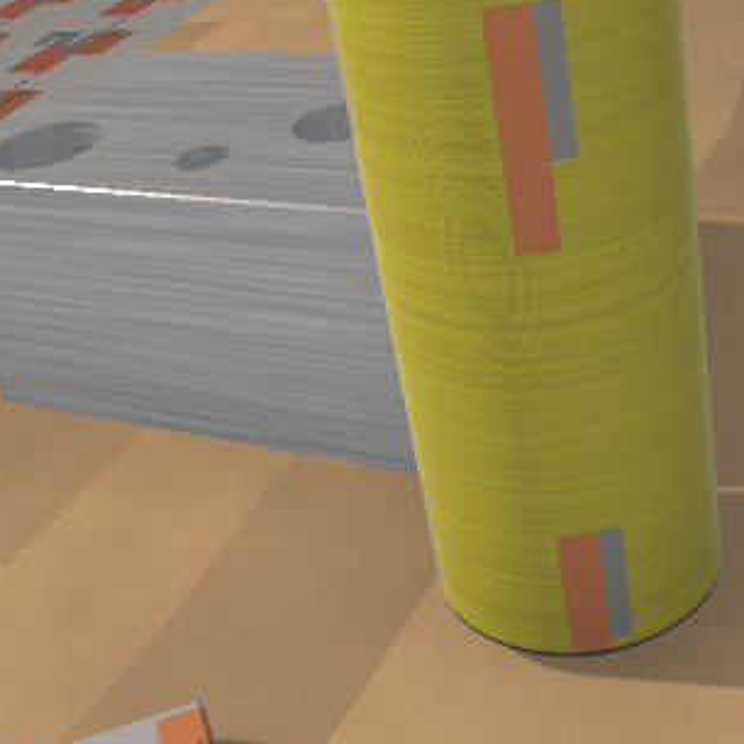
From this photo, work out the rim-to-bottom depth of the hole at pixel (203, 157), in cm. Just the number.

0.3

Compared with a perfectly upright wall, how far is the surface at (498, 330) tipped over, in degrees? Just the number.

0

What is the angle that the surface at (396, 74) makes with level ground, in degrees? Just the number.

90

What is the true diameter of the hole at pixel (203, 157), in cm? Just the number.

1.3

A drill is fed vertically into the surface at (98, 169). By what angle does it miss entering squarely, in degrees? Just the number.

0

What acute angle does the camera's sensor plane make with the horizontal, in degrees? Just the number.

59

